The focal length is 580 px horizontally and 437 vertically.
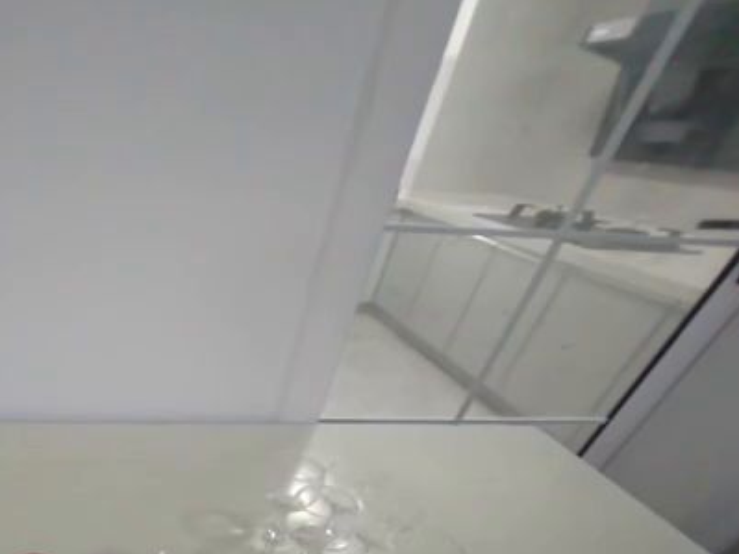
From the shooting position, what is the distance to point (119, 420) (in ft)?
2.344

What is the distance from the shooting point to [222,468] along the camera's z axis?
63.5cm

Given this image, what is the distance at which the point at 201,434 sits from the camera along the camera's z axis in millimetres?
706

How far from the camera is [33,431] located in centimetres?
64.4

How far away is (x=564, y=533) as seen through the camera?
2.303 feet

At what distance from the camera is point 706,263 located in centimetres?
226.3

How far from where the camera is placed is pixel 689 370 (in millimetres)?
1354
